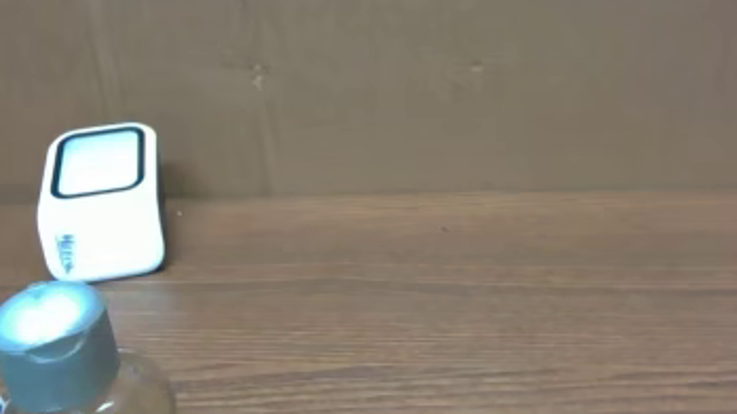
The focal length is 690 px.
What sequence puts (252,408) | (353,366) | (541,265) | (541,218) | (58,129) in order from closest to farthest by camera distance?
(252,408) < (353,366) < (541,265) < (541,218) < (58,129)

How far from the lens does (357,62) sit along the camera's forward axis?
59.7 centimetres

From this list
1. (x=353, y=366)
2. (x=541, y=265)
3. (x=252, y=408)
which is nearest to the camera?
(x=252, y=408)

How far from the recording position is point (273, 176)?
0.652 m

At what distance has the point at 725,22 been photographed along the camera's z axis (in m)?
0.549

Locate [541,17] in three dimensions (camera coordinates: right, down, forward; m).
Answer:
(0.140, -0.154, 0.563)

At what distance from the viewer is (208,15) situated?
0.594 meters

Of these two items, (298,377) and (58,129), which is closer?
(298,377)

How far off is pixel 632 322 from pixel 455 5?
288mm

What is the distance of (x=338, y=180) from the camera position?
646 mm

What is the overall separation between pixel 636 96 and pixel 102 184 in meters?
0.441

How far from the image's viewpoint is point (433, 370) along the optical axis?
0.404 metres

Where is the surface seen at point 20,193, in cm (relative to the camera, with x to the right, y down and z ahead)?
(-36.2, -1.4, 69.6)

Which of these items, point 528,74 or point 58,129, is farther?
point 58,129

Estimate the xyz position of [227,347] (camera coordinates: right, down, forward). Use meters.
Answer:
(-0.091, 0.090, 0.436)

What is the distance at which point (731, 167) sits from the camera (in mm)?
596

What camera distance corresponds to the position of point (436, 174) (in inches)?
24.85

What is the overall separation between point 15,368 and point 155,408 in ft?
0.138

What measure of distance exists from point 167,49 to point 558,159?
0.362 metres

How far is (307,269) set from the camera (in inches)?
20.57

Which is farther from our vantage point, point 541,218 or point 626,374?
point 541,218

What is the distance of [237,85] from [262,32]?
0.055 meters

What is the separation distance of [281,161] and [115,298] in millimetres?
211
